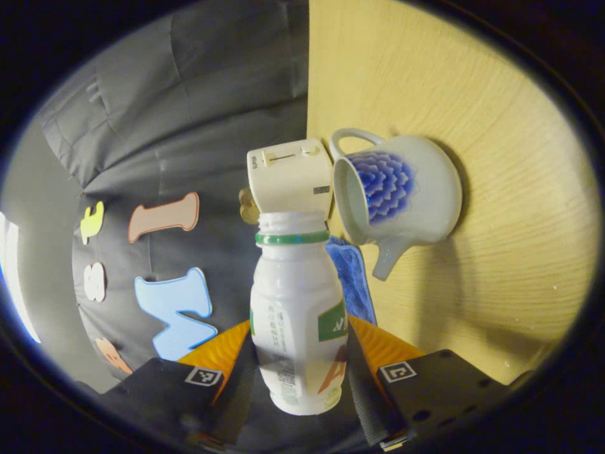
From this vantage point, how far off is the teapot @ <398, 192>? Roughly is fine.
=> ~0.10 metres.
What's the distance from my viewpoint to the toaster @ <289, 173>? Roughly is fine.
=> ~0.38 metres.
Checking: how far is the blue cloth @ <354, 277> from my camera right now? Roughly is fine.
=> ~0.37 metres.
